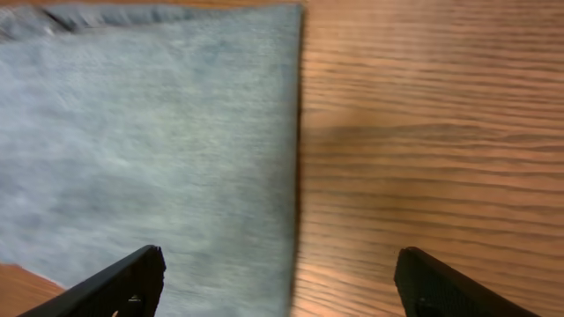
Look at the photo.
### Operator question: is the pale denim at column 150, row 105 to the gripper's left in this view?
Yep

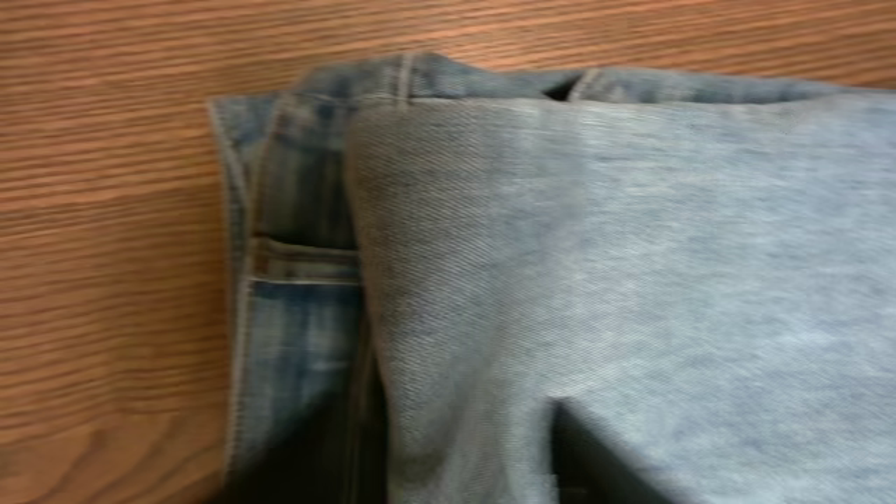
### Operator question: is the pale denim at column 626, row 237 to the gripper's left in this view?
Nope

